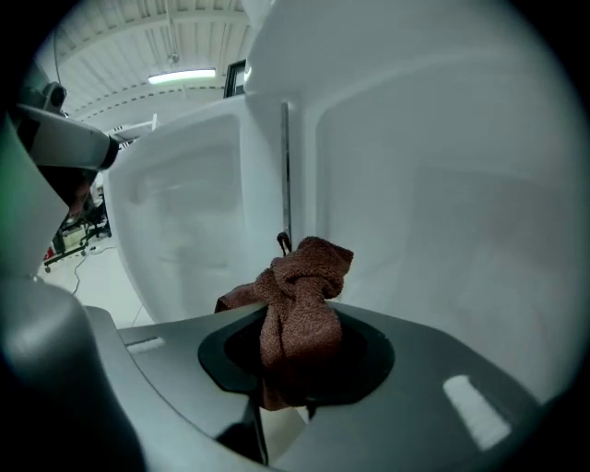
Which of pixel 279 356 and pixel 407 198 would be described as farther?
pixel 407 198

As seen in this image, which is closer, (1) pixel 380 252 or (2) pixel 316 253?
(2) pixel 316 253

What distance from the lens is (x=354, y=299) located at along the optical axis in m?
0.171

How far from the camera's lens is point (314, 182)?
0.136 meters

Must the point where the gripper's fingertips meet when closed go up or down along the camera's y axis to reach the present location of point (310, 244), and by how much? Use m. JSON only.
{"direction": "up", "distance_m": 0.044}

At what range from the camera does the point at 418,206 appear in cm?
14.3

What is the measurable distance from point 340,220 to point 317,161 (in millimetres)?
67

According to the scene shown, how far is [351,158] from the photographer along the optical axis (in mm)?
130

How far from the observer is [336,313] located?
0.075m

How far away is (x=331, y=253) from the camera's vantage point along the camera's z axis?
0.306 feet

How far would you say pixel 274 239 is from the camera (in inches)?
6.03

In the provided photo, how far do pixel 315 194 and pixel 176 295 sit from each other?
267 mm

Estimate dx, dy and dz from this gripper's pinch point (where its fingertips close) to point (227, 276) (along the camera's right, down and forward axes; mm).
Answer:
(-83, 4, 59)

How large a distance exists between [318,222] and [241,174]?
0.314 feet

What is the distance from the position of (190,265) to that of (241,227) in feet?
0.335

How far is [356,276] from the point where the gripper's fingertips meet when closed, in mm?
100

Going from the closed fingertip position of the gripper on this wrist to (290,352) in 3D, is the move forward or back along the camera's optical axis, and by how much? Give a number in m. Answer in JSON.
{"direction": "back", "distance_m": 0.041}

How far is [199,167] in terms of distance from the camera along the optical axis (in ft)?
0.406

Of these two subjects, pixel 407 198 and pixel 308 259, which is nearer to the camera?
pixel 308 259

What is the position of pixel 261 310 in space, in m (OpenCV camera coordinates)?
(-0.023, 0.050, 0.081)

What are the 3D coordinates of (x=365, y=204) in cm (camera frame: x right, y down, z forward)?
(7.6, -3.1, 14.2)

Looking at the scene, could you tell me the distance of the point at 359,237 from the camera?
0.495ft

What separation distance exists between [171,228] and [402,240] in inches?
12.13

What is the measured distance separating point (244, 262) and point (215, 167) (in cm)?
11.2

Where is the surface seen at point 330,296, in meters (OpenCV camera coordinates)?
(0.023, 0.043, 0.085)
